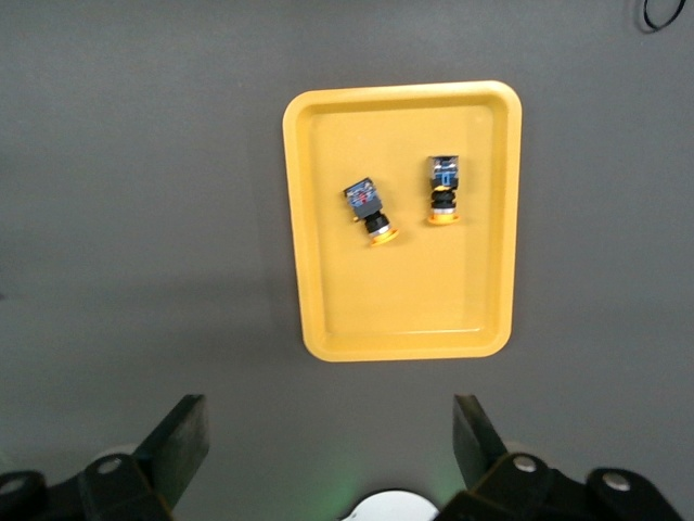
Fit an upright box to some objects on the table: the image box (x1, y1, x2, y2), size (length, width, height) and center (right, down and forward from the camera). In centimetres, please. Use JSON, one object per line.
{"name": "yellow plastic tray", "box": [283, 81, 522, 361], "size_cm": [33.0, 26.4, 3.0], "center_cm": [7.0, -3.4, 51.2]}

